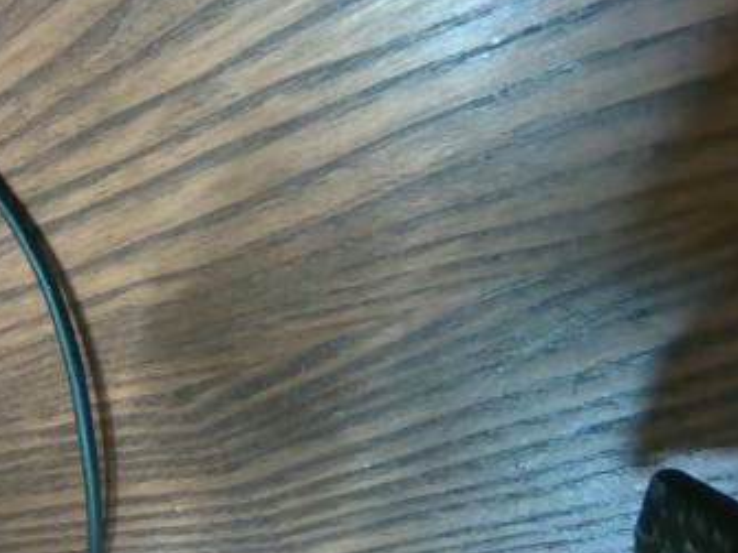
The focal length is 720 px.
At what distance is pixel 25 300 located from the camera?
144mm

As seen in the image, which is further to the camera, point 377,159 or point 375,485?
point 375,485

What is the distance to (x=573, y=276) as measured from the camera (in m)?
0.10

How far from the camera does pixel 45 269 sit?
0.452ft

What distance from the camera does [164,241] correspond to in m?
0.13

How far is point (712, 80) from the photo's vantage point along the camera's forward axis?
0.298 ft

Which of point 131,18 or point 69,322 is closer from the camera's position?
point 131,18

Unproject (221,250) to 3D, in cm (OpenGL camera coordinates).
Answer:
(-2.6, 0.5, -12.3)

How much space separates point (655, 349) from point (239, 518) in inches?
3.44

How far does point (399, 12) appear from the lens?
9.9 cm

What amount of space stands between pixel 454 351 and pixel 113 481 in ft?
0.28

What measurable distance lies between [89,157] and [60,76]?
0.01 m

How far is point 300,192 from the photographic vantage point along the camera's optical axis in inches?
4.50

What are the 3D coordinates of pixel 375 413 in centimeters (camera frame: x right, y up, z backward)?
(0.1, -2.3, -12.5)

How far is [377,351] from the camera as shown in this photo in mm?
121

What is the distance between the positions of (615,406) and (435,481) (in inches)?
1.33

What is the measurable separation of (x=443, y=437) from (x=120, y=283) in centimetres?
6.6

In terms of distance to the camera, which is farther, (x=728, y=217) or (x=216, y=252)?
(x=216, y=252)

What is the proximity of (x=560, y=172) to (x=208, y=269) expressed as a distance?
0.06 meters

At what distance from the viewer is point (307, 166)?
4.42 inches

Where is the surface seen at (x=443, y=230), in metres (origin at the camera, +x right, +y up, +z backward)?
(0.011, 0.007, -0.109)
